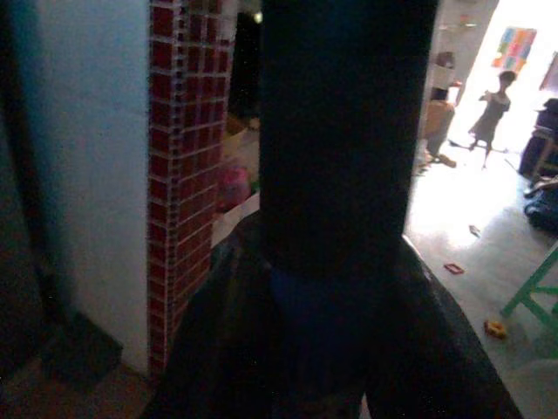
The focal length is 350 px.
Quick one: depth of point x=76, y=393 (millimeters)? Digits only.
869
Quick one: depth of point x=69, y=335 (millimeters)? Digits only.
916
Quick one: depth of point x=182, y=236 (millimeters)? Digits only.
732
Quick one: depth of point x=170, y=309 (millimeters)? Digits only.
789
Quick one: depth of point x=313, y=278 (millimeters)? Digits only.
60
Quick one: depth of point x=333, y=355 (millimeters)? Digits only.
66
